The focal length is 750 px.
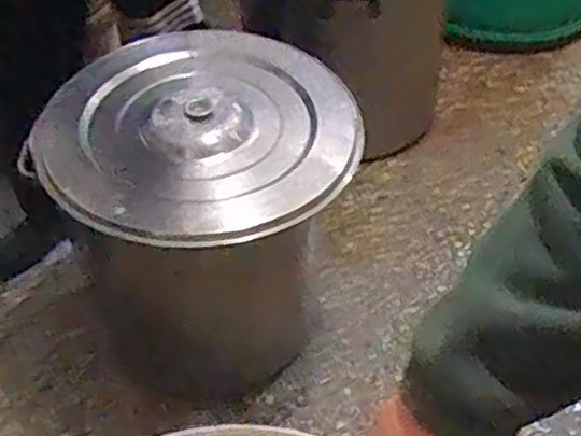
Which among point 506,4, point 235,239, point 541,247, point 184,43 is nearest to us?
point 541,247

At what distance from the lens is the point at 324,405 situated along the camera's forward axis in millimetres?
1355

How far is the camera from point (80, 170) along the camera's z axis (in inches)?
42.89

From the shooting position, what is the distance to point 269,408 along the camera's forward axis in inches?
53.09

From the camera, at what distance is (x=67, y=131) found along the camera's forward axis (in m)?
1.137

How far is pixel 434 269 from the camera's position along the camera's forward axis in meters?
1.555

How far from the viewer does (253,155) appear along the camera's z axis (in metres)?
1.120

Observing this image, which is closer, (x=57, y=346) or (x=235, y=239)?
(x=235, y=239)

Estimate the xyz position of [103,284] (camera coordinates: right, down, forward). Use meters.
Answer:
(-0.393, 0.140, 1.570)

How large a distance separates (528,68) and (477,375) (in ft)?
5.918

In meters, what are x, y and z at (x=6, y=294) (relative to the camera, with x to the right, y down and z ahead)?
(-0.569, 0.153, 1.491)

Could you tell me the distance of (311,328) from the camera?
1475mm

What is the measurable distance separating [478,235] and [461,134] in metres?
0.340

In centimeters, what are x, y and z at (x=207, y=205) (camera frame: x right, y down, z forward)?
(-11.6, -1.8, 104.0)

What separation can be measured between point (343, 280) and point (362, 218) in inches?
7.10

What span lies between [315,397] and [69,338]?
1.686 ft

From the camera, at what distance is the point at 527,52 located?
2105 mm

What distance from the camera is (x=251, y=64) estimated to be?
1.268m

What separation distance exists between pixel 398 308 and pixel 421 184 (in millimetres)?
371

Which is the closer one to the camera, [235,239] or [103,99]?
[235,239]

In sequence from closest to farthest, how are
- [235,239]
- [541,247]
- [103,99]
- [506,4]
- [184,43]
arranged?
[541,247] → [235,239] → [103,99] → [184,43] → [506,4]

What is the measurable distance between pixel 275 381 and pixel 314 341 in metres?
0.114

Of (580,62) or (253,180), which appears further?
(580,62)
